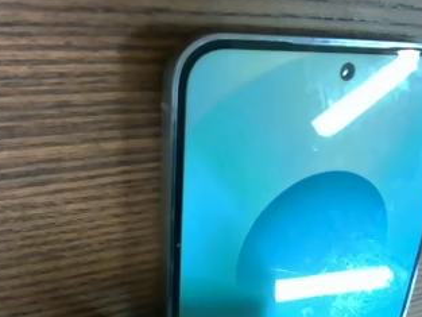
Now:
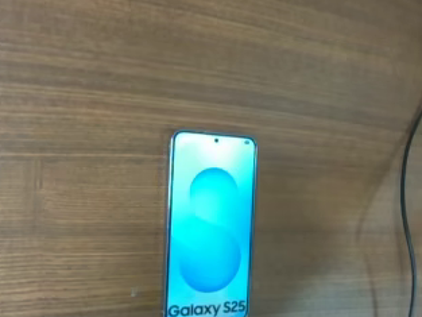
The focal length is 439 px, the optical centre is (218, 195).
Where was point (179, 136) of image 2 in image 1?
[206, 69]
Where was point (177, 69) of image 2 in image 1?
out of view
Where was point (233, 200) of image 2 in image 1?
[374, 256]
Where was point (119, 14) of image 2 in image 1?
out of view
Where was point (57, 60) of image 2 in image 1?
out of view
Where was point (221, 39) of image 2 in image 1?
out of view
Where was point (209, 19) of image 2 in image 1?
out of view
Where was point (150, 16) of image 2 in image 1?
out of view
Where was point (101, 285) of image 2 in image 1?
out of view
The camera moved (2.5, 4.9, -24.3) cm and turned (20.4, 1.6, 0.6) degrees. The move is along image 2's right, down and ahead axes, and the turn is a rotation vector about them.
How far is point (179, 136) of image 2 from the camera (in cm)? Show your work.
In image 1: (206, 69)
Lens distortion: small
Without the rotation = (206, 69) rotated by (-20.4, -1.6, -0.6) degrees = (194, 229)
Shift in y = 229 - 136 = 93 px
Pixels from centre = 229 - 195 = 34 px
Depth = (focal length * move down - pixels from centre * move ahead) / shift = (439 * 4.9 - 34 * (-24.3)) / 93 = (2151.1 - (-826.2)) / 93 = 2977.3 / 93 = 32.0 cm
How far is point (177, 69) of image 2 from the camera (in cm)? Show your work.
In image 1: out of view, so can't triangulate
Estimated depth ≈ 32.9 cm
